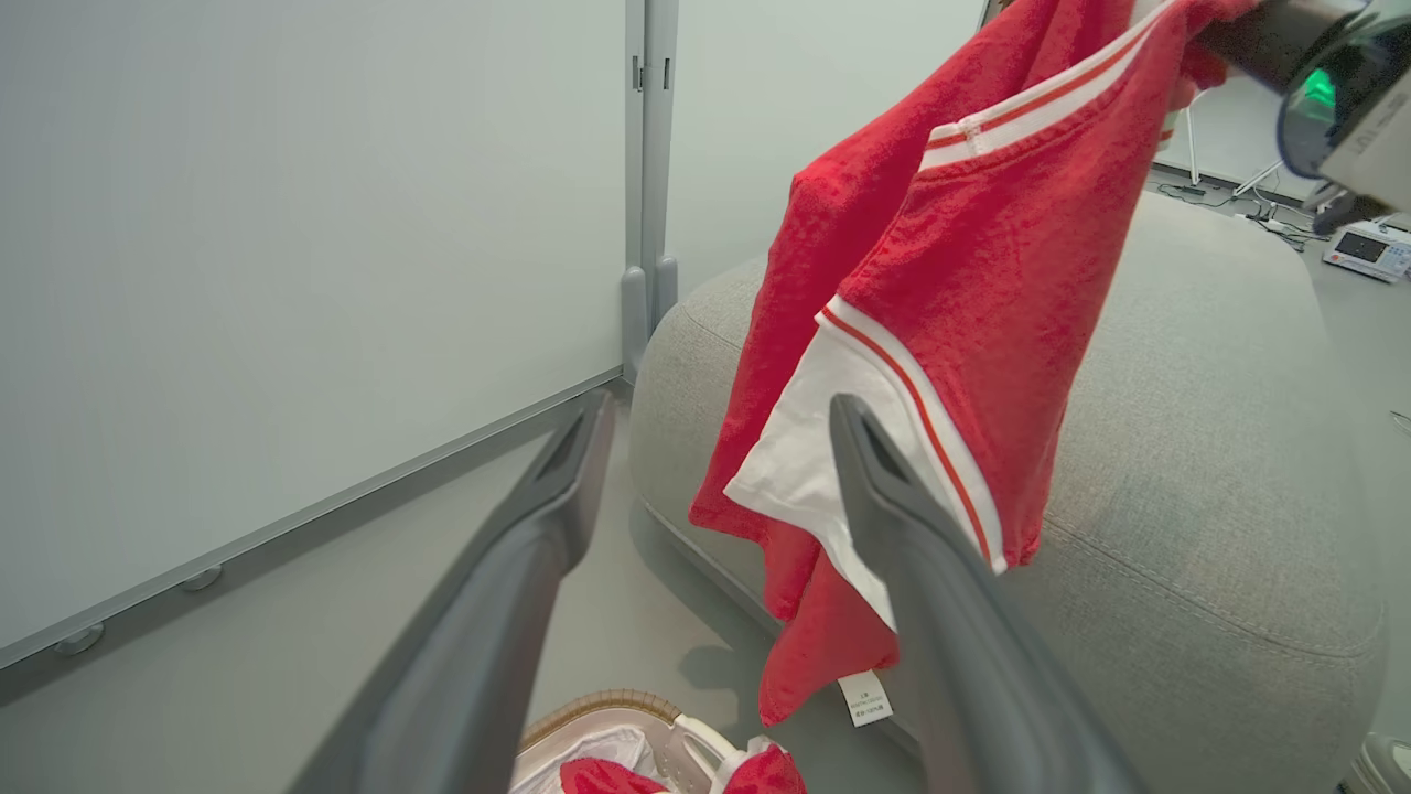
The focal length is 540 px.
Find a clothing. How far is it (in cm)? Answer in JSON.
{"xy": [957, 216], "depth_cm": 20.7}
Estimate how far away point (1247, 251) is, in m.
0.712
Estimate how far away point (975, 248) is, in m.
0.210
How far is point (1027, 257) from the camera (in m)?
0.198
